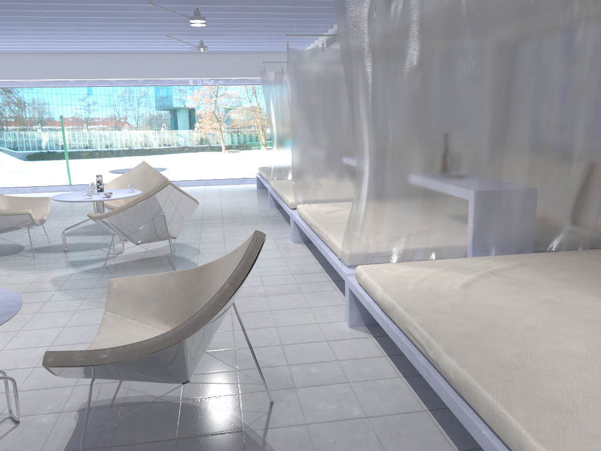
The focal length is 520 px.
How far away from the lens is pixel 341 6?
2.75m

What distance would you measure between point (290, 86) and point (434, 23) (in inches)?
89.2

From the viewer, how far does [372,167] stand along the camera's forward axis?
2883 mm

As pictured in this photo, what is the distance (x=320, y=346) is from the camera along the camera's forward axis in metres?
2.78

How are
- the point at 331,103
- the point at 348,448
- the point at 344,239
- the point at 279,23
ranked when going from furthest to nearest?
the point at 279,23, the point at 331,103, the point at 344,239, the point at 348,448

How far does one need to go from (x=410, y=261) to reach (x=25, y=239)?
443cm

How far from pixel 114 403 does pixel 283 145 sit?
17.6ft

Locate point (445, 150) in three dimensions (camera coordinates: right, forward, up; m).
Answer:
(0.83, 2.98, 0.43)

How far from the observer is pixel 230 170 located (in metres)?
11.7

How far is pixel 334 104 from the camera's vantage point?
504cm

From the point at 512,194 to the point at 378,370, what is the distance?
140 centimetres

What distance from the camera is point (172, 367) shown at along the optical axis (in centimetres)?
183

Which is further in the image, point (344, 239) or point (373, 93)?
point (344, 239)

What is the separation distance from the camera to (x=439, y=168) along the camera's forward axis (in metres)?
3.00

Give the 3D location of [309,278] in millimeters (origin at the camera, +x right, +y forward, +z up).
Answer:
(70, 3987, -407)

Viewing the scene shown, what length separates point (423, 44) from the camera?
279cm

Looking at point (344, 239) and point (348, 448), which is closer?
point (348, 448)

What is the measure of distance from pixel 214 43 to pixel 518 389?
802 cm

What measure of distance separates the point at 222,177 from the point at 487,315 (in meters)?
10.0

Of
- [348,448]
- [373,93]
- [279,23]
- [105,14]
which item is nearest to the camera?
[348,448]

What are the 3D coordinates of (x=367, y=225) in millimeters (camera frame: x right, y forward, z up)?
(378, 2953, 2)

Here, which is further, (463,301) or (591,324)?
(463,301)

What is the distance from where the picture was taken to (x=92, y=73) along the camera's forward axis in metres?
9.23
